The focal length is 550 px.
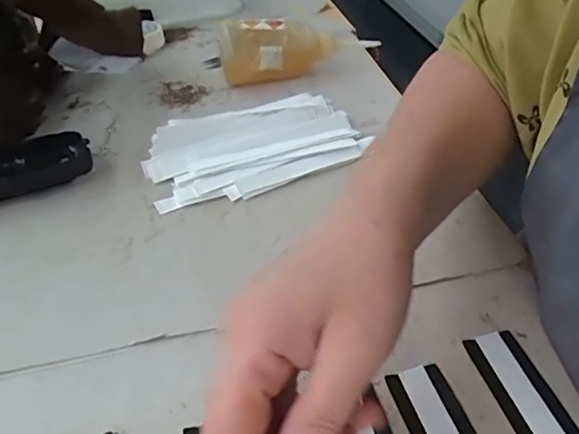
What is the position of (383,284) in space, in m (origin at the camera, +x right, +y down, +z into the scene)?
(0.036, 0.025, 0.205)

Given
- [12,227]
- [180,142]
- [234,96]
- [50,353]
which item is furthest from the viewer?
[234,96]

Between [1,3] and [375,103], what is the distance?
1.161 feet

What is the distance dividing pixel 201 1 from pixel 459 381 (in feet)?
2.093

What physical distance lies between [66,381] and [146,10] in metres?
0.521

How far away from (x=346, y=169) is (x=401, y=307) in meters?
0.267

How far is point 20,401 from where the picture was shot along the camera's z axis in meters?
0.304

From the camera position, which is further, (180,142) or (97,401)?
(180,142)

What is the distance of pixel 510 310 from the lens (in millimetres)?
326

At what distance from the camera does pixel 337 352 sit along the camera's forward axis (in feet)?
0.634

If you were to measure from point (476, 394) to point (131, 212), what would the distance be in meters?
0.282

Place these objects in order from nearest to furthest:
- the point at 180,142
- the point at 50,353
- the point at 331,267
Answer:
the point at 331,267
the point at 50,353
the point at 180,142

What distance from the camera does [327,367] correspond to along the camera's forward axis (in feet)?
0.635

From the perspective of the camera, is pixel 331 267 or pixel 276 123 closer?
pixel 331 267

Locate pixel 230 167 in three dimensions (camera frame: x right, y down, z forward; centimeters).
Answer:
(-4.7, -4.1, 45.2)

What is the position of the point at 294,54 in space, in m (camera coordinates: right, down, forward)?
(0.006, -0.173, 0.581)

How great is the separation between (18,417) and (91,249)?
5.12 inches

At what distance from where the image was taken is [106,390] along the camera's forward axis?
306 millimetres

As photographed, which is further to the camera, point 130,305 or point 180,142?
point 180,142

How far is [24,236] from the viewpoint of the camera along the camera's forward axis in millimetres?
408

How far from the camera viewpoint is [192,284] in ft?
1.186

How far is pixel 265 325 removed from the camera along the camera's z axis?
0.630 ft

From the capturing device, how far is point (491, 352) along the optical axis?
0.311 metres
